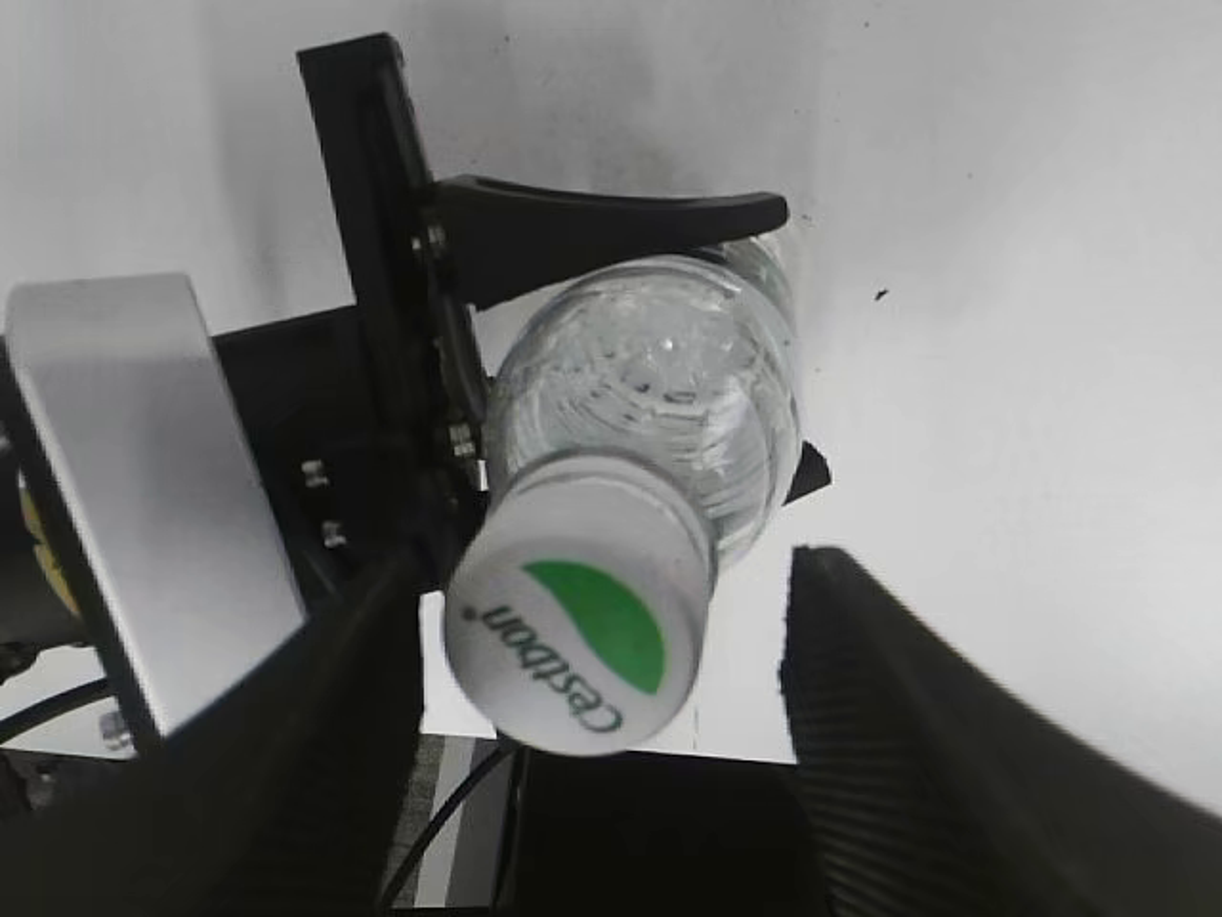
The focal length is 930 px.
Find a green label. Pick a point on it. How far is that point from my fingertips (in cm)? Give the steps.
Where the fingertips would meet: at (606, 620), depth ~ 12.1 cm
Green label: at (613, 619), depth ~ 10.9 cm
Ahead = object depth - fingertip depth = 10.9 - 12.1 = -1.2 cm
Right of the fingertips ~ 0.1 cm
Down from the fingertips ~ -0.3 cm
Total distance = sqrt(ahead**2 + right**2 + down**2) = sqrt((-1.2)**2 + 0.1**2 + (-0.3)**2) = 1.2 cm
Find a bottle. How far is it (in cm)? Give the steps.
Location: (631, 344)
Opposite edges: (488, 456), (767, 520)
Apparent span = sqrt((767 - 488)**2 + (520 - 456)**2) = 286 px
True span ~ 5.3 cm
Distance = focal length * true span / apparent span = 930 * 5.3 / 286 = 17.2 cm
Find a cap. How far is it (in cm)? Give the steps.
Location: (579, 593)
Opposite edges: (550, 749), (605, 454)
Apparent span = sqrt((605 - 550)**2 + (749 - 454)**2) = 300 px
True span ~ 3.7 cm
Distance = focal length * true span / apparent span = 930 * 3.7 / 300 = 11.5 cm
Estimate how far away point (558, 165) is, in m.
0.271
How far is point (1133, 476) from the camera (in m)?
0.273
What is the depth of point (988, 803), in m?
0.068
